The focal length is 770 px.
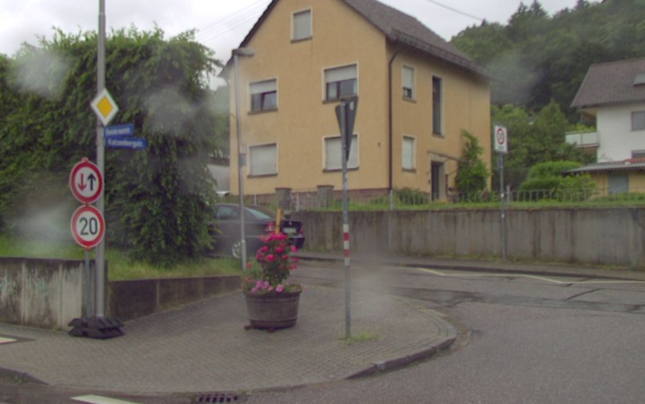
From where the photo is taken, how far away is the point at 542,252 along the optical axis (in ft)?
60.0

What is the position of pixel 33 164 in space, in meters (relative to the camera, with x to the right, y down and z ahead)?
(-5.79, -0.73, 14.90)

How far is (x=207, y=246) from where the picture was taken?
538 inches

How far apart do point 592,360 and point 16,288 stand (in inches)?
333

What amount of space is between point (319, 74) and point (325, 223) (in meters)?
11.4

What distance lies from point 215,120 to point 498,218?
818 cm

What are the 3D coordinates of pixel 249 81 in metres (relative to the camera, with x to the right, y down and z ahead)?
(-3.28, -5.16, 33.90)

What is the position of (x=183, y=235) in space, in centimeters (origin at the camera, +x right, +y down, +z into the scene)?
(-244, 57, 1323)

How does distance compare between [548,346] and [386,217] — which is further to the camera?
[386,217]

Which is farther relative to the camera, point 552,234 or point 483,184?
point 483,184

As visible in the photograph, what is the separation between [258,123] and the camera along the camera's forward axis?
109 ft

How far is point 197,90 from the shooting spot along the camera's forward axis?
43.7 feet

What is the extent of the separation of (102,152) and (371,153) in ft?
55.9

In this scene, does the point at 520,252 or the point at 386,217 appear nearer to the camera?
the point at 520,252

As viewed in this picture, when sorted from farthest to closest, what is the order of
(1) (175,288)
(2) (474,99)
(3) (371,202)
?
1. (2) (474,99)
2. (3) (371,202)
3. (1) (175,288)

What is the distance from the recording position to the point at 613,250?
1742 centimetres

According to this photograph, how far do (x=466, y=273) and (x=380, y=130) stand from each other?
1310 centimetres

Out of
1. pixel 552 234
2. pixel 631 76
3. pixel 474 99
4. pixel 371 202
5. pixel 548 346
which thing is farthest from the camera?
pixel 631 76

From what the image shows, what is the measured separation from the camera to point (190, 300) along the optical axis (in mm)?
12632

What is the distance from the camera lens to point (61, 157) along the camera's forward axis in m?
14.5

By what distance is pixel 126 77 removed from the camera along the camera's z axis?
12.7m

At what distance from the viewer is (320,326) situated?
10.7 metres

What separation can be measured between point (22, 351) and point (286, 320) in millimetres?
3539
